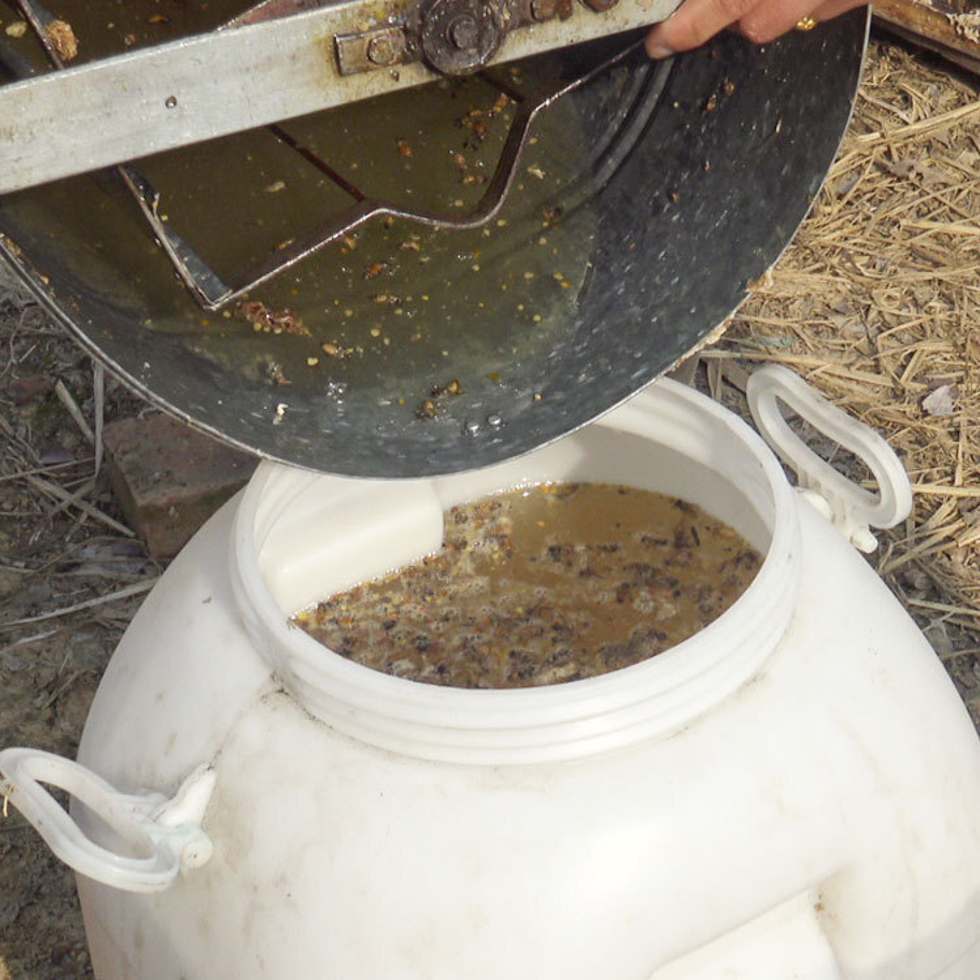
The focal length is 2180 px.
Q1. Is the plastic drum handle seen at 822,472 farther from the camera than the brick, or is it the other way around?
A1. the brick

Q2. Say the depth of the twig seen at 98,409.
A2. 1.65 m

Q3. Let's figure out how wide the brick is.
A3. 0.09 m

